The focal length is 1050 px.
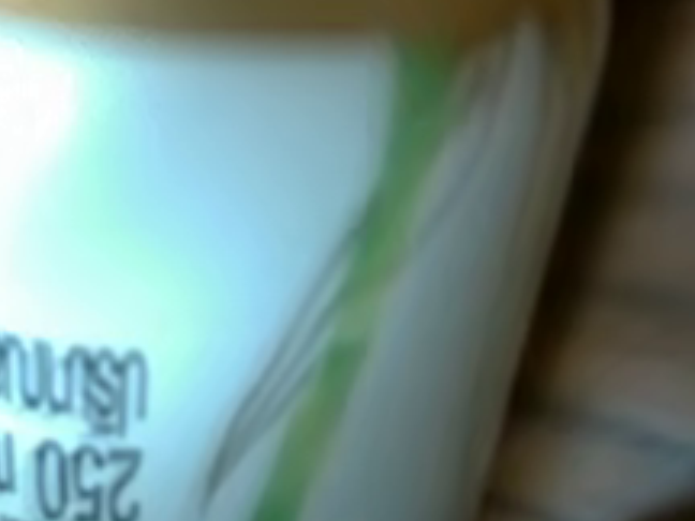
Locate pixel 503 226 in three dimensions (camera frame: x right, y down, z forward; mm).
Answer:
(9, -2, 64)

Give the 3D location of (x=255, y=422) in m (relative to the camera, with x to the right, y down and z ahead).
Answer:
(-0.005, 0.009, 0.060)

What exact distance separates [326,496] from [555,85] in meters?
0.03

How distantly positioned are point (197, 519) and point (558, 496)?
0.125 feet

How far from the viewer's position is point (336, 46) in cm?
5.2

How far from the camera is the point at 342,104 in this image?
53 millimetres

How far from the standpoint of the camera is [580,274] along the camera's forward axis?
83 mm

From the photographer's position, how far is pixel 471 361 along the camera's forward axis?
6.9 centimetres

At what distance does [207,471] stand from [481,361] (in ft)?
0.07

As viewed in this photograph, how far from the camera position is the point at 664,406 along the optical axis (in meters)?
0.08

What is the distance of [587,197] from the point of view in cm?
8.1

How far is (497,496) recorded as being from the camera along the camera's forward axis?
9.4cm

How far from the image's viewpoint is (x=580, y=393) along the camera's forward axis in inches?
3.42

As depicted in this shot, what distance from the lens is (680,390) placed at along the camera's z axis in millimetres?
83

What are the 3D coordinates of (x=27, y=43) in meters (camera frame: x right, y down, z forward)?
(-0.016, -0.011, 0.049)
